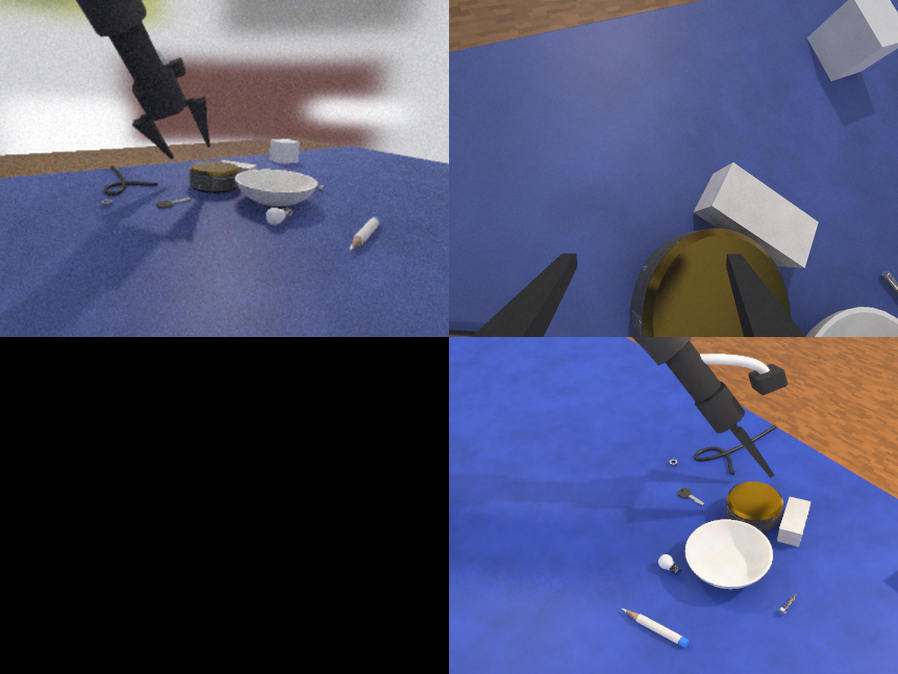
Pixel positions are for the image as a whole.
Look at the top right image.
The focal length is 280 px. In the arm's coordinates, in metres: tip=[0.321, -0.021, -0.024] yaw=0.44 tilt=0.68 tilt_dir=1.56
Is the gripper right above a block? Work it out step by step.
Block: at (757, 215)
Spot straight below the gripper: (628, 257)
Offset right in the picture ≈ 0.074 m
Offset up in the picture ≈ 0.025 m
Picture right, in the arm's axes = (cos(yaw), sin(yaw)) = (cos(0.44), sin(0.44)) = (0.905, 0.426)
Picture up, in the arm's axes = (-sin(yaw), cos(yaw)) = (-0.426, 0.905)
Move = offset right · picture right + offset up · picture up = 0.074 · (0.905, 0.426) + 0.025 · (-0.426, 0.905) = (0.056, 0.054) m
Goal = tip + move = (0.321, -0.021) + (0.056, 0.054) = (0.377, 0.033) m
Length of the move = √(0.056² + 0.054²) = 0.078 m
Lined up (within 0.02 m)? 0.078 ≥ 0.02, so no
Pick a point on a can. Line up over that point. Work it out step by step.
Can: at (698, 286)
Spot straight below the gripper: (628, 257)
Offset right in the picture ≈ 0.029 m
Offset up in the picture ≈ -0.013 m
Picture right, in the arm's axes = (cos(yaw), sin(yaw)) = (cos(0.44), sin(0.44)) = (0.905, 0.426)
Picture up, in the arm's axes = (-sin(yaw), cos(yaw)) = (-0.426, 0.905)
Move = offset right · picture right + offset up · picture up = 0.029 · (0.905, 0.426) + (-0.013) · (-0.426, 0.905) = (0.032, 0.001) m
Goal = tip + move = (0.321, -0.021) + (0.032, 0.001) = (0.353, -0.020) m
Length of the move = √(0.032² + 0.001²) = 0.032 m
Already lined up (within 0.02 m)? 0.032 ≥ 0.02, so no
